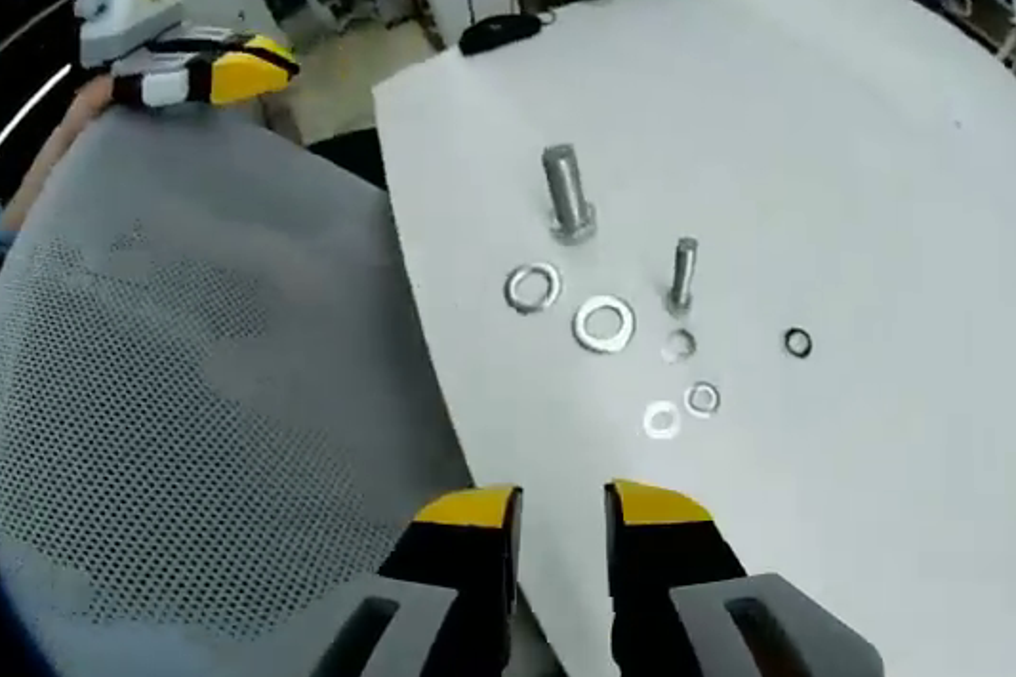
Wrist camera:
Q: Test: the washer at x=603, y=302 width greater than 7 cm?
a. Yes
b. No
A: b
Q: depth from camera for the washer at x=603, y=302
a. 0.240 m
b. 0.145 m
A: a
